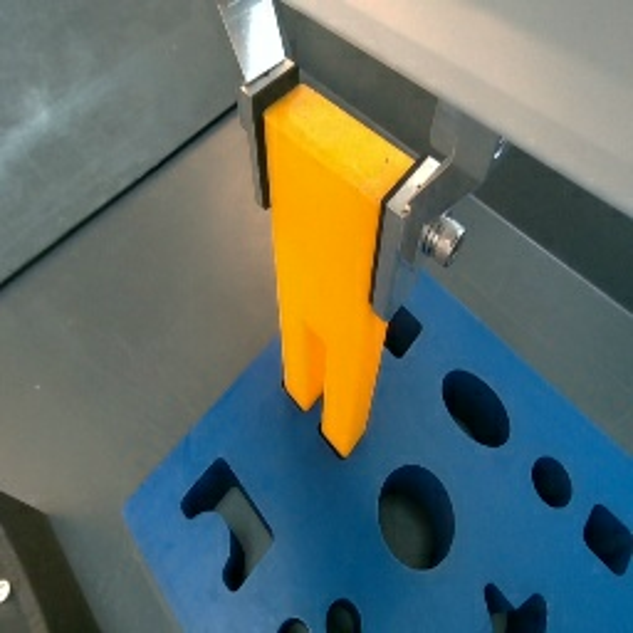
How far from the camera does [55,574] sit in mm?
225

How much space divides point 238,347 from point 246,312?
0.085 feet

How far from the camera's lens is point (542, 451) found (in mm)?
227

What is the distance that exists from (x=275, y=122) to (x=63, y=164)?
337 millimetres

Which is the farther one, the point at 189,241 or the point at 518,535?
the point at 189,241

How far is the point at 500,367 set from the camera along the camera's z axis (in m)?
0.250

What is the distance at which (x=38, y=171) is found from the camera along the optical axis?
358 mm

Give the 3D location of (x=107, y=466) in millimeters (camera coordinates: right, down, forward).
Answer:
(-145, 81, 276)

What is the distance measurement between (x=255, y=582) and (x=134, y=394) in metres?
0.157

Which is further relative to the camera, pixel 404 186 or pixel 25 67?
pixel 25 67

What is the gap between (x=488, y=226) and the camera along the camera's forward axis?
1.208 ft

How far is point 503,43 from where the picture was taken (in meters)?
0.066

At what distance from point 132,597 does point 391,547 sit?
0.167 meters

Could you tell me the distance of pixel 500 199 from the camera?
1.202 ft

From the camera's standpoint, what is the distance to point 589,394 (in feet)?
0.967

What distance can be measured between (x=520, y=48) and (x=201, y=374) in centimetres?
27.8

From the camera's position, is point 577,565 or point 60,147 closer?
point 577,565

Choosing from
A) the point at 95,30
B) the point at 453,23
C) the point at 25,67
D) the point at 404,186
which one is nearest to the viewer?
the point at 453,23

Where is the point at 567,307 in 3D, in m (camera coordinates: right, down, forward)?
(0.221, -0.005, 0.328)

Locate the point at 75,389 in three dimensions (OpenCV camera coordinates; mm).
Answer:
(-184, 43, 301)

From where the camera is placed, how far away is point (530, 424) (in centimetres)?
23.4

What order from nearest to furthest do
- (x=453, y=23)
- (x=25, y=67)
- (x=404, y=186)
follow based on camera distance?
(x=453, y=23), (x=404, y=186), (x=25, y=67)

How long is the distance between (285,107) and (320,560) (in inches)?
6.65
